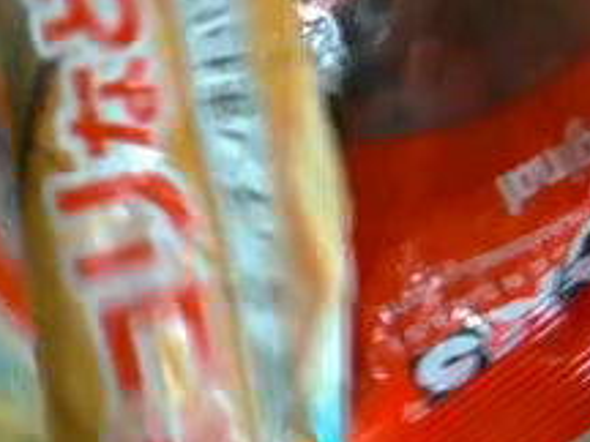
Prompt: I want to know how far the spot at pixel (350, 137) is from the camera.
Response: ~0.161 metres

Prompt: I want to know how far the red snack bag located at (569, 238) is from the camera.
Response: ~0.164 metres

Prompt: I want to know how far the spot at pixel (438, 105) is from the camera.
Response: ~0.159 metres

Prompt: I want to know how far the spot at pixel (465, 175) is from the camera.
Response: ~0.160 metres

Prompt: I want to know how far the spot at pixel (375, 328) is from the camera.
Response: ~0.166 metres

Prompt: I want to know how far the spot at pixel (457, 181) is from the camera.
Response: ~0.160 metres

